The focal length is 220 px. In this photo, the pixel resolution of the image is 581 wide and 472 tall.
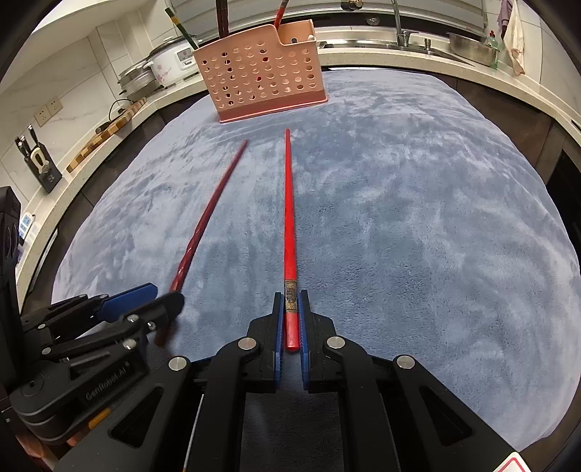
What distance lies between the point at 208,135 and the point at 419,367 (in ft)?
1.207

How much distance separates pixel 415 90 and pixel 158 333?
1.559 feet

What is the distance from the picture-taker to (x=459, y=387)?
0.076 metres

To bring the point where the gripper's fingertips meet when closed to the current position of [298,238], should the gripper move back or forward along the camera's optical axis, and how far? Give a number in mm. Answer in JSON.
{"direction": "forward", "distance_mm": 25}

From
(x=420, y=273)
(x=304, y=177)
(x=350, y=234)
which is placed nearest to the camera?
(x=420, y=273)

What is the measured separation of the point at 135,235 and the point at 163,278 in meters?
0.084

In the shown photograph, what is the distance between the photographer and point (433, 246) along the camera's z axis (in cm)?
12.5

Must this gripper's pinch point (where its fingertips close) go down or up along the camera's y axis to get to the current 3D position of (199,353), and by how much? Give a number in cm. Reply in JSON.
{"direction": "down", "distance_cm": 3.2}

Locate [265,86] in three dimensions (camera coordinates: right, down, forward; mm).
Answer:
(-40, -234, 272)

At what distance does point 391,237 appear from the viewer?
13.7cm

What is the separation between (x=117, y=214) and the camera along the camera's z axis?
0.237 m

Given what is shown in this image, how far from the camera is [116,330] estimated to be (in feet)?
0.261

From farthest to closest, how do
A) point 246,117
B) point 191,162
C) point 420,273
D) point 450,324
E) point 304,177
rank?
1. point 246,117
2. point 191,162
3. point 304,177
4. point 420,273
5. point 450,324

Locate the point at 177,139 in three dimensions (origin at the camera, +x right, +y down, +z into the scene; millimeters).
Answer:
(-207, -189, 338)

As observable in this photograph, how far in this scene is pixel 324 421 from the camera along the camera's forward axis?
0.284ft

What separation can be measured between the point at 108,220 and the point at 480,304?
401mm

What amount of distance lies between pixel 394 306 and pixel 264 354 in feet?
0.256

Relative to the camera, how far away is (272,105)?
0.978ft

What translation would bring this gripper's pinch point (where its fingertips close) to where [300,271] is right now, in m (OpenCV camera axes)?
(0.004, -0.020, 0.010)

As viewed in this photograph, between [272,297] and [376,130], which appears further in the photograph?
[376,130]

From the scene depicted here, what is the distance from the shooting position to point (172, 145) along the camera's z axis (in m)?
0.325

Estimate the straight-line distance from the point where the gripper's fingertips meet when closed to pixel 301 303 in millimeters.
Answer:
21

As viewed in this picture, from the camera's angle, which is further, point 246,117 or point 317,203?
point 246,117

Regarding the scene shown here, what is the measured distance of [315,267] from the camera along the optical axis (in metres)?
0.139

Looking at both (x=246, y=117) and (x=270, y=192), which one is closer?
(x=270, y=192)

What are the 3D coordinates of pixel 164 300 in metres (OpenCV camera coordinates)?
(-0.085, 0.038, 0.129)

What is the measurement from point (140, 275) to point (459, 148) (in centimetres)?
33.8
